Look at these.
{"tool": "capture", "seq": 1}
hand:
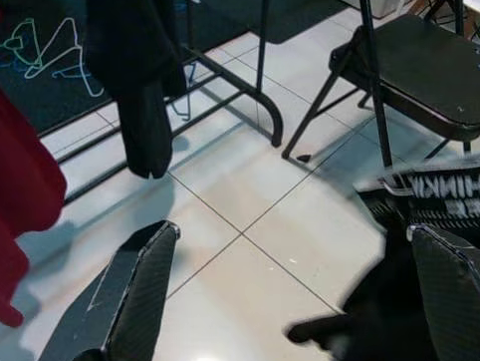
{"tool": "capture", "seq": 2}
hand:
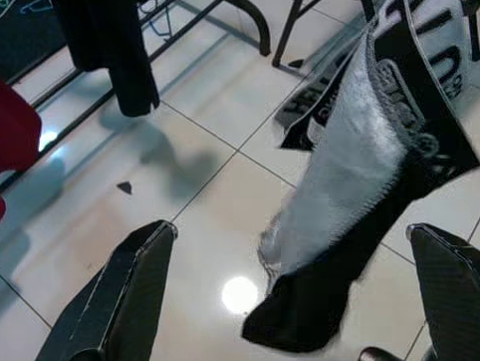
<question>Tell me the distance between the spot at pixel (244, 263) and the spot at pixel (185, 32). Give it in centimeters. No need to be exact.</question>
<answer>68</answer>
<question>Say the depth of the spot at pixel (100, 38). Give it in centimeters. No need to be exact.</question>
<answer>68</answer>
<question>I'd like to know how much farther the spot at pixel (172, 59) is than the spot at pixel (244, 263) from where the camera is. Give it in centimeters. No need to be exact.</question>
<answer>29</answer>
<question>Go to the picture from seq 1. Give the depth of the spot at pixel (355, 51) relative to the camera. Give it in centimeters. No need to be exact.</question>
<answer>84</answer>
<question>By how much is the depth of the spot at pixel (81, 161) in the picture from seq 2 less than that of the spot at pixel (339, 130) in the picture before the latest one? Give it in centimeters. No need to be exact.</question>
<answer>27</answer>
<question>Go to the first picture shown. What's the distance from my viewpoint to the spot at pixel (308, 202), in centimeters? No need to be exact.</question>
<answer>106</answer>
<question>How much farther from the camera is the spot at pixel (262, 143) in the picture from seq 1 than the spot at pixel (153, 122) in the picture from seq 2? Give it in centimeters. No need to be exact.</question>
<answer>16</answer>
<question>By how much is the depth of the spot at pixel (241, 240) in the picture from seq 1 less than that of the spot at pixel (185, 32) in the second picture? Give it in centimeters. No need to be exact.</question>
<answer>16</answer>
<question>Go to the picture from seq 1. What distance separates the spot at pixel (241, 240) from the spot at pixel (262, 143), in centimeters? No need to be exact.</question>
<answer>33</answer>
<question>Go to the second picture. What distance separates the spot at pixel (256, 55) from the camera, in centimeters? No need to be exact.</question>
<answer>110</answer>
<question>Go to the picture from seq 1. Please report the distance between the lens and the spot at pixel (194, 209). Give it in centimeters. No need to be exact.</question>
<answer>102</answer>
